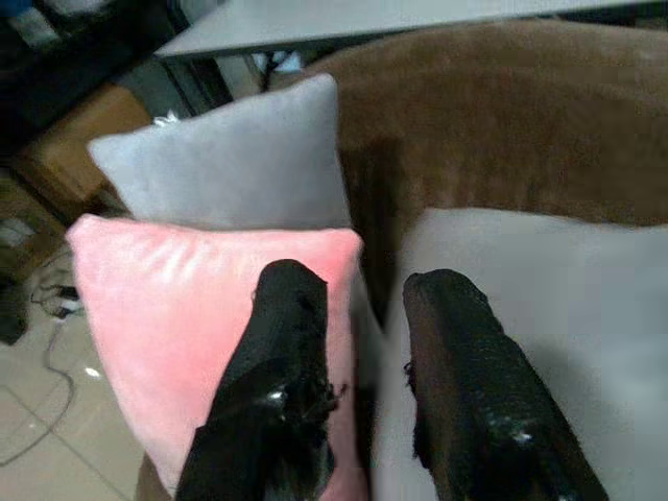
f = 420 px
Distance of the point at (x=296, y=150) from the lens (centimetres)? About 40.1 centimetres
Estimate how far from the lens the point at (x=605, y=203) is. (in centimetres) About 34.4 centimetres
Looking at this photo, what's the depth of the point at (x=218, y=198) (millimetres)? About 410 millimetres
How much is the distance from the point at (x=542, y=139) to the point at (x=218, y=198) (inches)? About 12.0 inches
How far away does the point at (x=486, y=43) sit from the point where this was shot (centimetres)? About 44.4 centimetres
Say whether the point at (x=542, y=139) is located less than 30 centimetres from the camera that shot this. Nope
